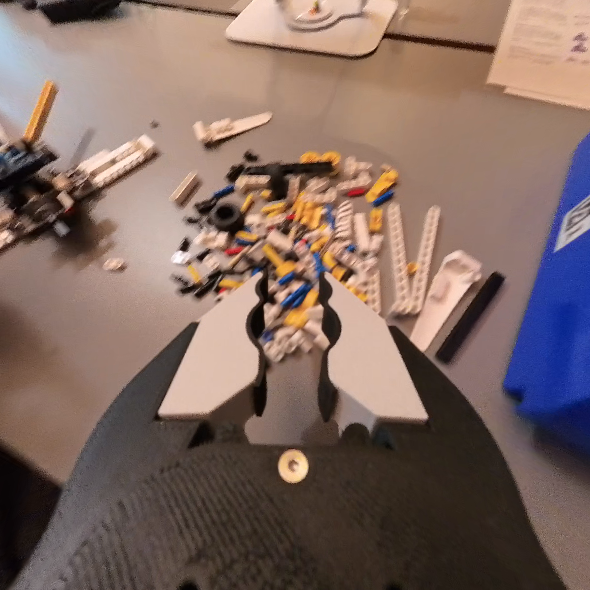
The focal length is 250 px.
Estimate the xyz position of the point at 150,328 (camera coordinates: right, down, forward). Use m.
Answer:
(-0.114, 0.026, 0.194)

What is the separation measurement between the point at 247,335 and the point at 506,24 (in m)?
0.542

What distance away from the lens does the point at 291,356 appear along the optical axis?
0.179 metres

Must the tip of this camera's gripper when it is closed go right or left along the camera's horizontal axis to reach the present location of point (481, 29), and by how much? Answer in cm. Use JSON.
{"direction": "right", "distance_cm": 25.4}

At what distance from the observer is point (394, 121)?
0.274m

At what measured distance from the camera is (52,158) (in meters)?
0.245

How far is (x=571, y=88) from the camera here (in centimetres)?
27.5

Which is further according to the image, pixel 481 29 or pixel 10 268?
pixel 481 29

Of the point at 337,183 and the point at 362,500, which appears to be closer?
the point at 362,500

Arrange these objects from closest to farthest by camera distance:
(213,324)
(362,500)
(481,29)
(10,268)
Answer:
(362,500)
(213,324)
(10,268)
(481,29)

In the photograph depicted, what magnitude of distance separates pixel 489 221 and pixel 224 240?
23.0cm

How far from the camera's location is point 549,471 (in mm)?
144

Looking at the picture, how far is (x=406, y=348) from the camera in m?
0.083

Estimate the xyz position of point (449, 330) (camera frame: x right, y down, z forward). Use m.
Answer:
(0.112, 0.026, 0.180)

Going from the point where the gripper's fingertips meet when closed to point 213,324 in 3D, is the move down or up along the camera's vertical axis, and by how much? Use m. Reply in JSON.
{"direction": "down", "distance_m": 0.026}

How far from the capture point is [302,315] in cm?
18.4

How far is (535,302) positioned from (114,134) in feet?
1.468

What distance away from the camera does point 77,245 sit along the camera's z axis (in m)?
0.231

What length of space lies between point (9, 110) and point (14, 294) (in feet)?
0.980

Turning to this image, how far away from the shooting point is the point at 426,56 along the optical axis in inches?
12.60

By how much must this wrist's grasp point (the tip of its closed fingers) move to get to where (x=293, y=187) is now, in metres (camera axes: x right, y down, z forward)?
(-0.002, -0.087, 0.082)

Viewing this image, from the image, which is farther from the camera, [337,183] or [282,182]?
[337,183]

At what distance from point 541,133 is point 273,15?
408mm

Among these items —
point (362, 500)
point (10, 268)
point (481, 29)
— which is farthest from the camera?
point (481, 29)

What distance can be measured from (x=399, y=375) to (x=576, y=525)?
0.553 ft

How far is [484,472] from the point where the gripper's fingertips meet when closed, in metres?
0.120

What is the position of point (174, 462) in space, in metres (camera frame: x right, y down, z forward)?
(-0.025, 0.034, 0.051)
